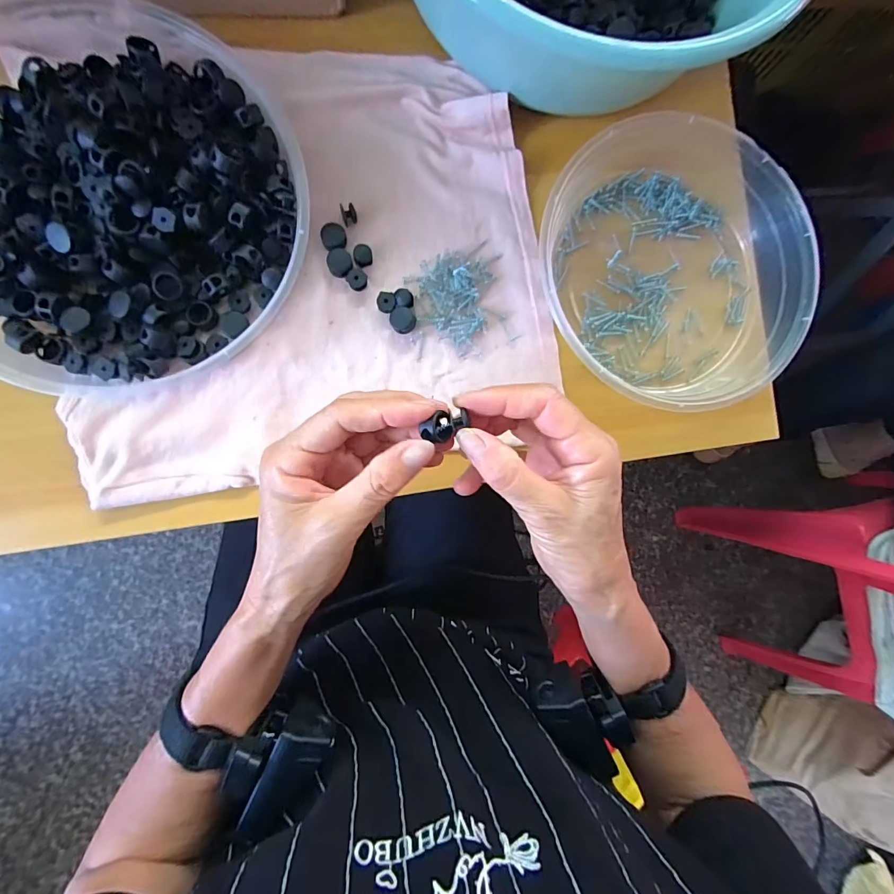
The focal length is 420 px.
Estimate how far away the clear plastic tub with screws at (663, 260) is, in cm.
30.9
